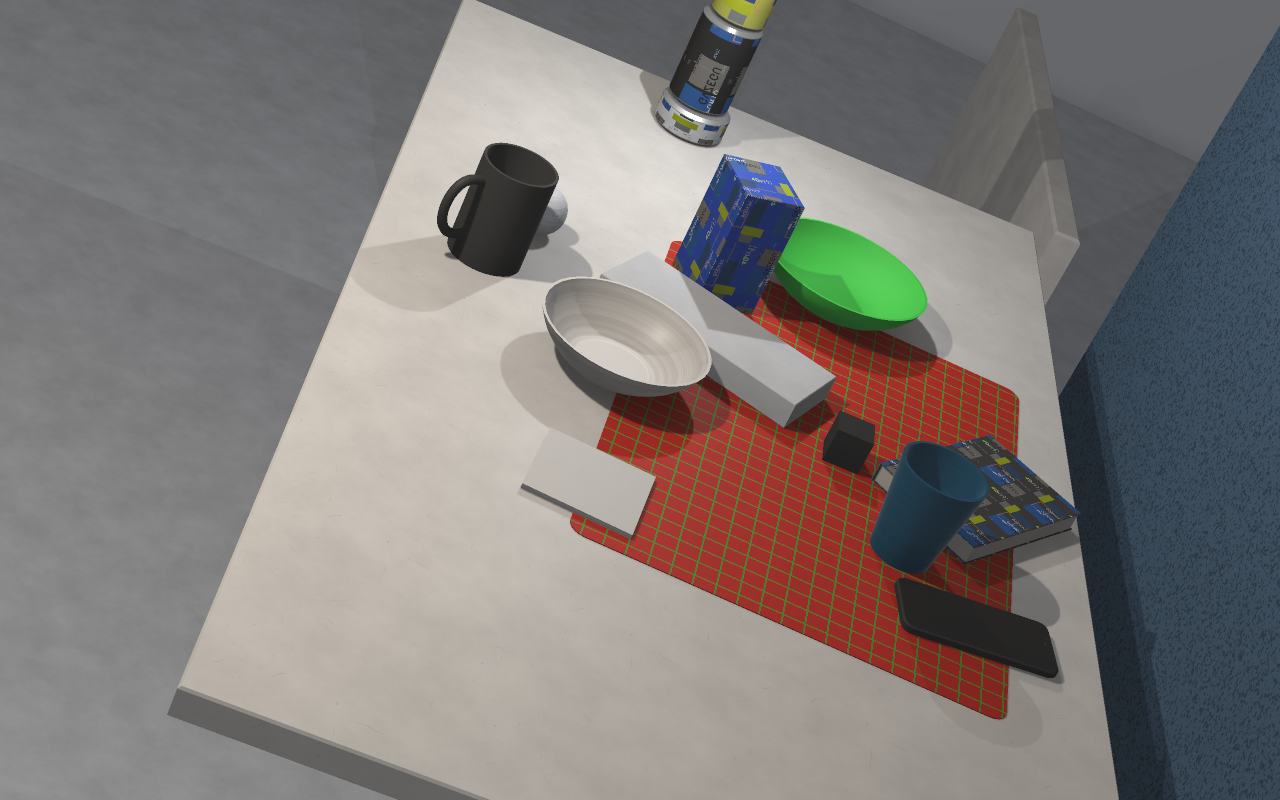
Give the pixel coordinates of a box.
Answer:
(734, 343)

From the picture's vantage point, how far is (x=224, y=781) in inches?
102.74

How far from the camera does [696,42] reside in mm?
2641

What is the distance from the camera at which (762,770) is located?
1780 millimetres

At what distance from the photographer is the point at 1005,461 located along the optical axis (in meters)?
2.300

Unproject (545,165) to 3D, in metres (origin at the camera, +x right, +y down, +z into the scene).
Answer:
(-0.092, -0.227, 2.249)

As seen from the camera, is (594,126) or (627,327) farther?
(594,126)

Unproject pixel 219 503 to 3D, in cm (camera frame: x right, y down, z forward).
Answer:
(-54.7, 13.5, 301.8)

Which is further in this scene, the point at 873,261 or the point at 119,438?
the point at 119,438

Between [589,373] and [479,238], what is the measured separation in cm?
20.3

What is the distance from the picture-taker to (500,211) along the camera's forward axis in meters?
2.205

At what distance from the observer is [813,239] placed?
8.299ft

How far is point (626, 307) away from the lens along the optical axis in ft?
7.336

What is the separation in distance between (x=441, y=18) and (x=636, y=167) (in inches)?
81.78

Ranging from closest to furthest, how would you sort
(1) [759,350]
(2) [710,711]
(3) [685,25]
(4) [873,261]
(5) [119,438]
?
(2) [710,711] < (1) [759,350] < (4) [873,261] < (5) [119,438] < (3) [685,25]

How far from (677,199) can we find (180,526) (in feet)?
2.743

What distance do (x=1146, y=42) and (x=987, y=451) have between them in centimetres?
343.3

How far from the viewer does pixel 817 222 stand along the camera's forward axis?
8.297ft

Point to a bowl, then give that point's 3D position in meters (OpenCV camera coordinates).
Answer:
(623, 337), at (-0.016, -0.060, 2.228)
